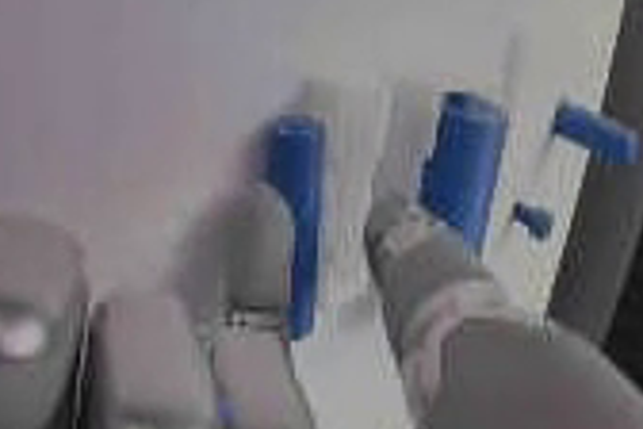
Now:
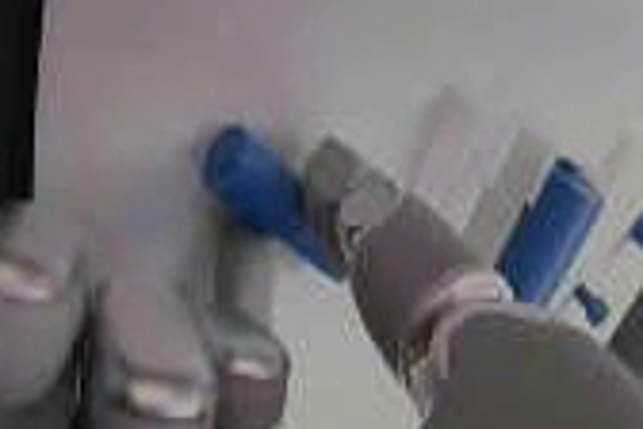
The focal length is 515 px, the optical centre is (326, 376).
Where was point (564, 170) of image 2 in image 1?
[455, 104]
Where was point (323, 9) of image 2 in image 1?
[122, 83]
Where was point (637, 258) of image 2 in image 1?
[567, 151]
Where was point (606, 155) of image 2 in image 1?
[501, 65]
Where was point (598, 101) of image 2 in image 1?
[474, 15]
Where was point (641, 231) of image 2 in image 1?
[563, 124]
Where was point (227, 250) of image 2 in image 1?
hidden
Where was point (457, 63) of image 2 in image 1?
[297, 56]
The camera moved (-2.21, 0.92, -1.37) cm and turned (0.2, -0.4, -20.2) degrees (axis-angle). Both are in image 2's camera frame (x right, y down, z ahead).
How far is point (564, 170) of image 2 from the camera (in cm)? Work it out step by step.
Same point in image 1: (455, 104)
Lens distortion: too large to triangulate
Estimated depth ≈ 16.1 cm
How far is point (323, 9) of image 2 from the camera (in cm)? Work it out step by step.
Same point in image 1: (122, 83)
Lens distortion: too large to triangulate
Estimated depth ≈ 11.2 cm
